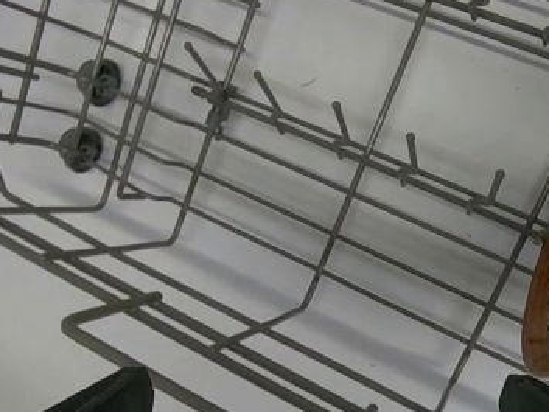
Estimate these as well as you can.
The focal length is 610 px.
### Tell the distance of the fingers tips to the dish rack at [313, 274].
28.8cm.

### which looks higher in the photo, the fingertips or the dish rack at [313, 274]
The dish rack at [313, 274].

